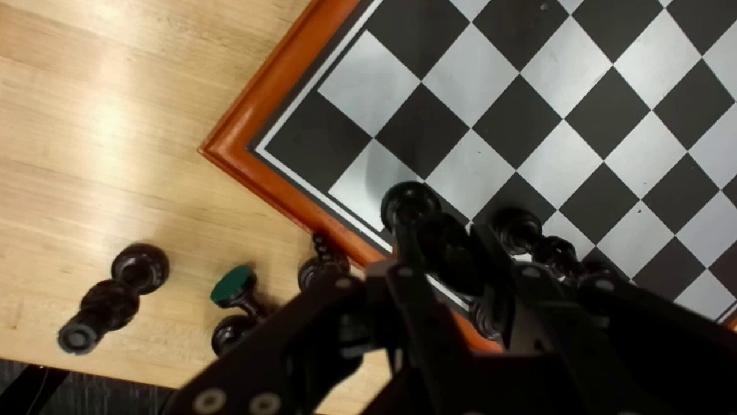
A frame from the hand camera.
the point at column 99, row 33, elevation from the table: 0 millimeters
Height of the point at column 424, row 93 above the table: 17 millimeters
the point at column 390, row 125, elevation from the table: 17 millimeters
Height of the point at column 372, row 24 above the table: 18 millimeters
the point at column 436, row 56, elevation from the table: 17 millimeters
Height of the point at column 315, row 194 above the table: 18 millimeters
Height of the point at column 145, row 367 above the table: 0 millimeters
